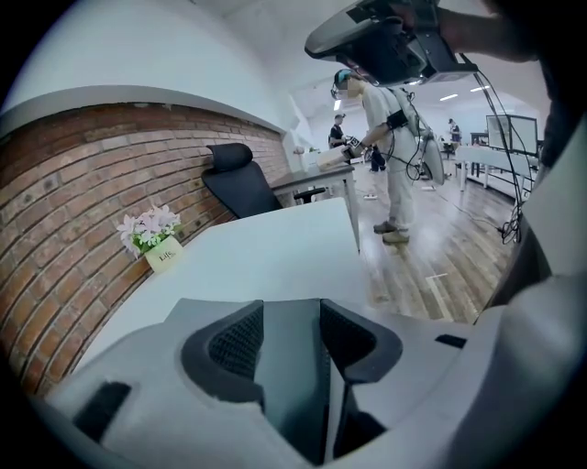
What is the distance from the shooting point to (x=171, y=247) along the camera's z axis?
353 mm

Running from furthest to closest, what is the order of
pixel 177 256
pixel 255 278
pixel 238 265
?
pixel 177 256 > pixel 238 265 > pixel 255 278

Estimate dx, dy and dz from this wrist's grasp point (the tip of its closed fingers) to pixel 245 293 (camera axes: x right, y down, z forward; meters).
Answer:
(-0.075, 0.030, 0.070)

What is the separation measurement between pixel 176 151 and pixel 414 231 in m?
1.927

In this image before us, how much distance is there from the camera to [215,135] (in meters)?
0.751

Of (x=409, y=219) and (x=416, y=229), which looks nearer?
(x=409, y=219)

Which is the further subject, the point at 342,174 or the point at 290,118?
the point at 290,118

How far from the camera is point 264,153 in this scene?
142.9 centimetres

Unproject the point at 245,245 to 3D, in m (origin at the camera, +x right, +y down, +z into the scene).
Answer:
(-0.112, 0.028, 0.316)

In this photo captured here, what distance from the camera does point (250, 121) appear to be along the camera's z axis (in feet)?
3.628

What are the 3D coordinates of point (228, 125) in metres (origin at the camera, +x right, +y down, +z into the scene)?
(-0.514, -0.881, 0.883)

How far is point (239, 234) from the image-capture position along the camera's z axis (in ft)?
1.276

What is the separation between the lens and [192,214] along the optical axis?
588 millimetres

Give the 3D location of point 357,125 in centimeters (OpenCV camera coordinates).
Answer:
(245.9, -415.0, 420.4)

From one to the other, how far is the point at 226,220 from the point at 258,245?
2.010ft

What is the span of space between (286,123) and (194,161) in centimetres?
195.8

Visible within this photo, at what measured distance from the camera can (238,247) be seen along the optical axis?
1.044 ft

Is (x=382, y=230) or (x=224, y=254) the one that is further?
(x=382, y=230)

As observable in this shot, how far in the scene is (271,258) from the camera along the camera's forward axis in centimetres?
23.9

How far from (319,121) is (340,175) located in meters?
5.309

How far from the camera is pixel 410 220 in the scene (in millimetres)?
968

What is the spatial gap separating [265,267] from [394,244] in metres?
1.291

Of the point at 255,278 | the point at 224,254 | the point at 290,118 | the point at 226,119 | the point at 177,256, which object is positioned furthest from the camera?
the point at 290,118

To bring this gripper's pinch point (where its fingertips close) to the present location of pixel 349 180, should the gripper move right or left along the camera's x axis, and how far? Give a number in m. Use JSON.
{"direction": "right", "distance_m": 0.407}

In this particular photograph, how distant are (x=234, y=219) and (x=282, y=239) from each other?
2.285 ft

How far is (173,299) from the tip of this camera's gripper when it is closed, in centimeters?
27.0

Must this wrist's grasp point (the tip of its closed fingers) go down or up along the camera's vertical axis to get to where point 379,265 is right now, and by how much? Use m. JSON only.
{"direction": "down", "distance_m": 0.188}
